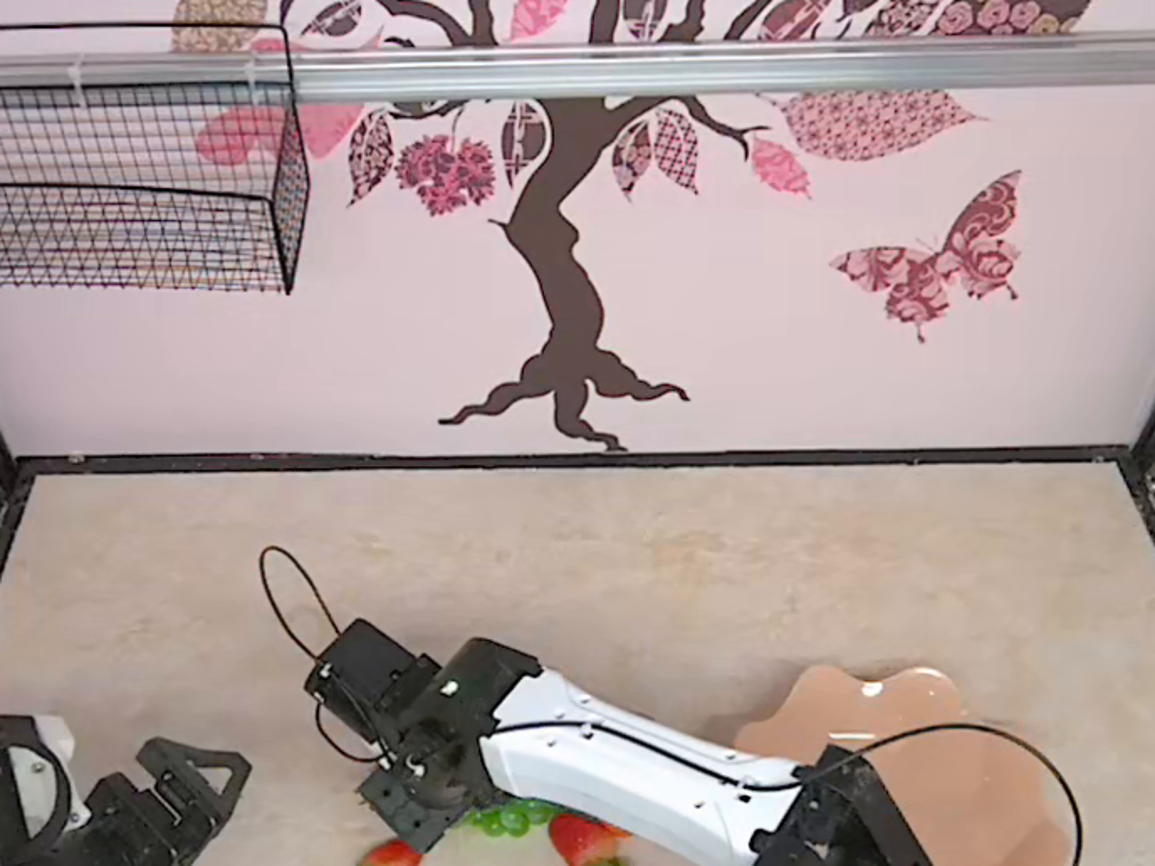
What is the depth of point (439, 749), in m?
0.703
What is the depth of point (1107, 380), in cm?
124.0
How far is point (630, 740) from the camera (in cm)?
65.7
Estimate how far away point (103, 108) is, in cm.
93.1
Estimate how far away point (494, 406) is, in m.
1.232
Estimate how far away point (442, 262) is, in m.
1.102
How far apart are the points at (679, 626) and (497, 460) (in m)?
0.269
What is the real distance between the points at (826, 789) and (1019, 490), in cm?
72.8
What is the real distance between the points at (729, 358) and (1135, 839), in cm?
56.5
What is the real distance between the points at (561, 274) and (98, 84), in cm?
41.9
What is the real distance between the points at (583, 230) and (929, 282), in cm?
33.3
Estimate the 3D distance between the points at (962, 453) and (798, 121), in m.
0.392
